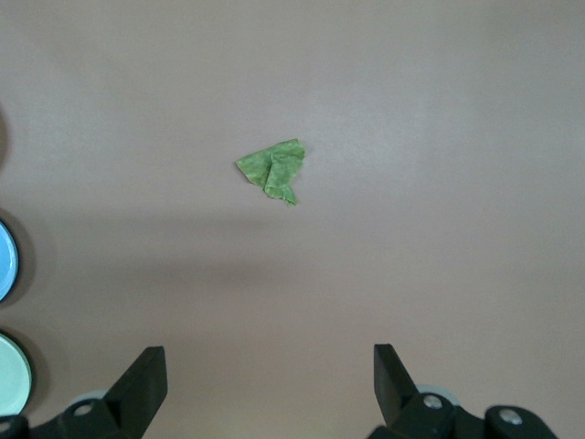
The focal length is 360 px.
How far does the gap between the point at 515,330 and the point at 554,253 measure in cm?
15.6

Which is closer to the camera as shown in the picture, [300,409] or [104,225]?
[104,225]

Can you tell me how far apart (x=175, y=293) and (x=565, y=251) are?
0.70m

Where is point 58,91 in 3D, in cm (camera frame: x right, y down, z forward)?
(-39.7, -21.7, 58.8)

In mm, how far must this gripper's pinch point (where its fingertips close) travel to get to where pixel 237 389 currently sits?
566

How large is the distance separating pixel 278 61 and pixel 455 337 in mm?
581

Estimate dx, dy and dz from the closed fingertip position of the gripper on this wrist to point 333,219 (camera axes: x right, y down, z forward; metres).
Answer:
(0.078, -0.061, 0.456)

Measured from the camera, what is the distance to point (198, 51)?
581 mm

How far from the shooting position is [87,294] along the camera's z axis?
0.63m

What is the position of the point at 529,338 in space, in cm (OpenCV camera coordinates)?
(43.6, 21.9, 65.0)

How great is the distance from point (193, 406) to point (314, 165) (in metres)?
0.50

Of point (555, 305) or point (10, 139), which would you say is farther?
point (555, 305)

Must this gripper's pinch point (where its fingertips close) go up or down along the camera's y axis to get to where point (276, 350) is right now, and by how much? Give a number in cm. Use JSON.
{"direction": "down", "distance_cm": 17.9}

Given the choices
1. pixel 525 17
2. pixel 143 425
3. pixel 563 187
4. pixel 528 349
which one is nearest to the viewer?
pixel 143 425

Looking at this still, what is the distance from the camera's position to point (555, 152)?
1.986 ft

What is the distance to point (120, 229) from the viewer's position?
2.030 ft

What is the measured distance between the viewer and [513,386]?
2.174 feet

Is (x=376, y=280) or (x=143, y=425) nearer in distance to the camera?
(x=143, y=425)

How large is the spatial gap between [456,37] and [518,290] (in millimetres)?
456

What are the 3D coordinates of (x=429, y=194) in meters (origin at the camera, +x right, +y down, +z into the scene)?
(0.234, -0.046, 0.614)

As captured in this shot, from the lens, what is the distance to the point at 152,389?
134 mm

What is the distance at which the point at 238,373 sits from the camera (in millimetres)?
656

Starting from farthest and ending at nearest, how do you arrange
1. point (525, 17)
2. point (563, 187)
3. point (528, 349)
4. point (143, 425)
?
1. point (528, 349)
2. point (563, 187)
3. point (525, 17)
4. point (143, 425)

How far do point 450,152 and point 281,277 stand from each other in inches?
14.39

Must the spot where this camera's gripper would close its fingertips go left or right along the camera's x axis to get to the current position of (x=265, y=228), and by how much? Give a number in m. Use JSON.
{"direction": "left", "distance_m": 0.040}

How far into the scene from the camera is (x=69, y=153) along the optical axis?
60.1 centimetres

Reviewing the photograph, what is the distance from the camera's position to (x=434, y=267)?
63.1cm
